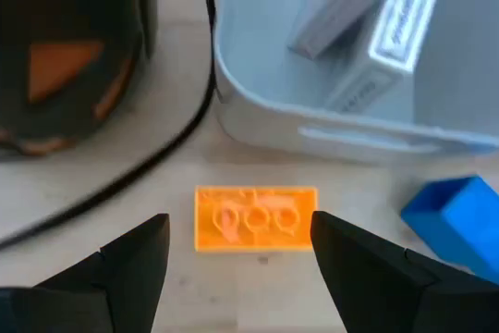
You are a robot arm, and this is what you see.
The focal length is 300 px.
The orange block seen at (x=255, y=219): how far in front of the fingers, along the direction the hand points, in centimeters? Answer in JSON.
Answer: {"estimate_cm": 4.3}
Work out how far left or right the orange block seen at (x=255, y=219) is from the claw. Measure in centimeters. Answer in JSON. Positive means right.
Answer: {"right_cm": 1.3}
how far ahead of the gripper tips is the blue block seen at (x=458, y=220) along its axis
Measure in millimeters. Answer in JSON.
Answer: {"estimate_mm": 36}
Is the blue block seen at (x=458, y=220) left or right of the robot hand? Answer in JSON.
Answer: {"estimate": "right"}
